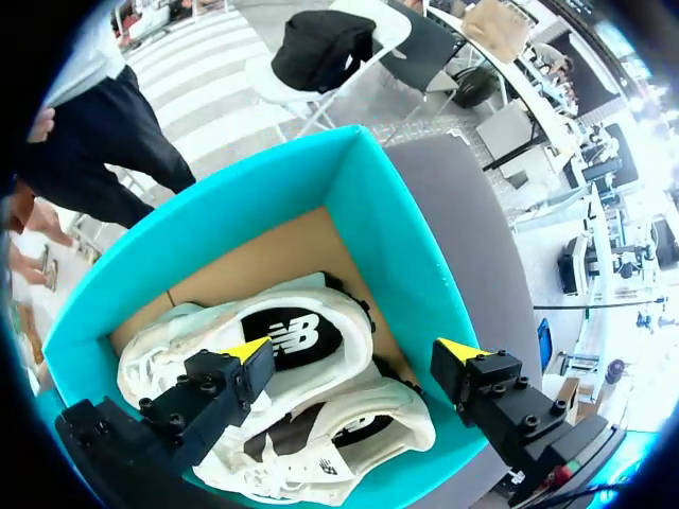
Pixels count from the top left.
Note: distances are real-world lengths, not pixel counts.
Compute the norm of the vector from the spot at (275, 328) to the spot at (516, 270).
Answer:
It's about 42.7 cm.
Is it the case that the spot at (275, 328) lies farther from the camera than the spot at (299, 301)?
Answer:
Yes
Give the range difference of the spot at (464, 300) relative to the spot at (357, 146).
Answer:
Roughly 17.6 cm.
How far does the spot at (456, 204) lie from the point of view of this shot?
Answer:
The spot at (456, 204) sits about 32.5 cm away.
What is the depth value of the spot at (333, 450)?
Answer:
Maybe 13.2 cm.
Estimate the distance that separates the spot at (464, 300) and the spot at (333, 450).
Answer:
About 27.1 cm, straight-line.
